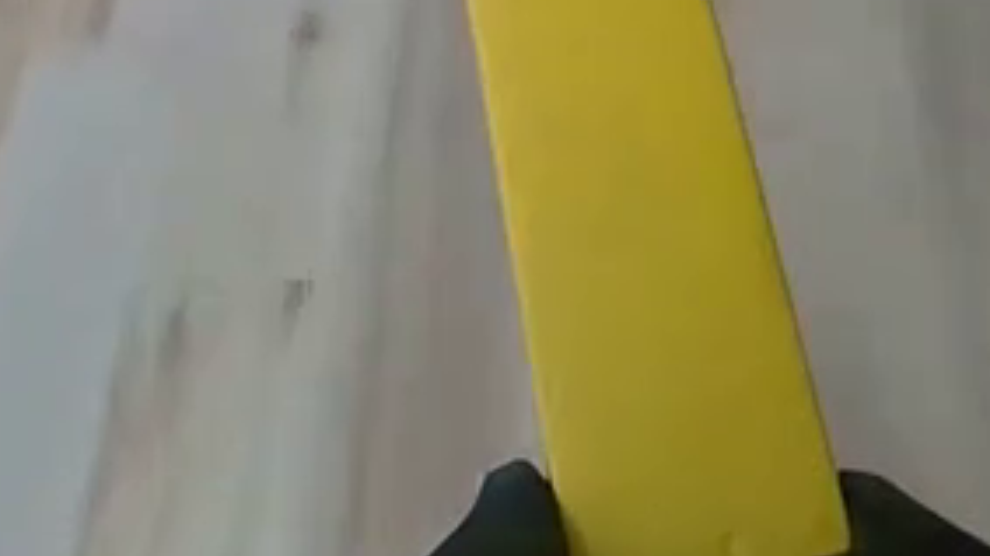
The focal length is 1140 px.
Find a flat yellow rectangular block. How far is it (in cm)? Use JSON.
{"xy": [641, 246], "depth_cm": 10.6}
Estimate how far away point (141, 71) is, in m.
0.275
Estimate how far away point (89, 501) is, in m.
0.225
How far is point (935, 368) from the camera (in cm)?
22.1
